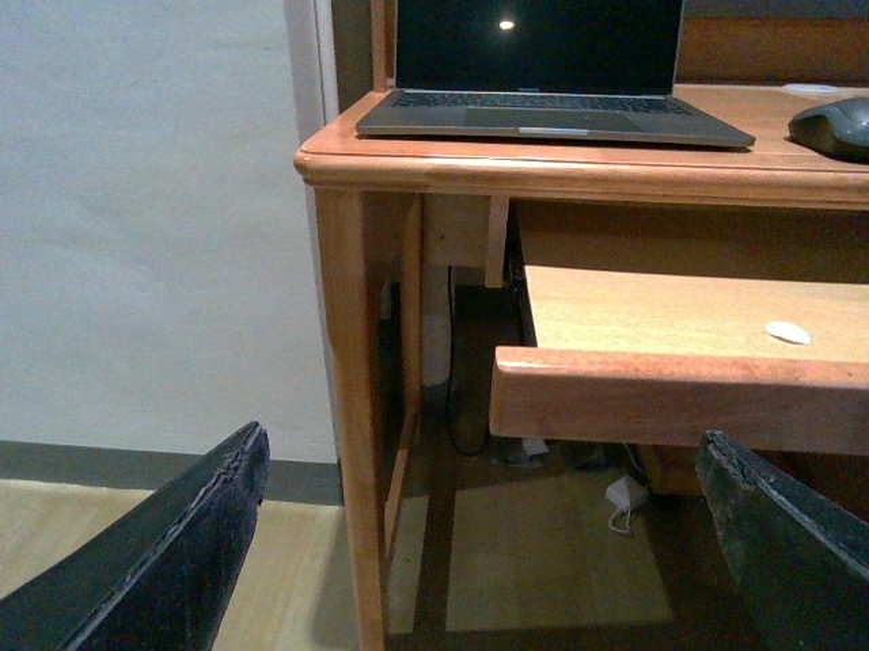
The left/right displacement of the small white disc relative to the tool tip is 21.1 centimeters to the right.
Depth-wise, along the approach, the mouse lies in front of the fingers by 33.6 centimeters.
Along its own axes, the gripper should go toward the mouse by 28.1 centimeters to the right and 0.5 centimeters up.
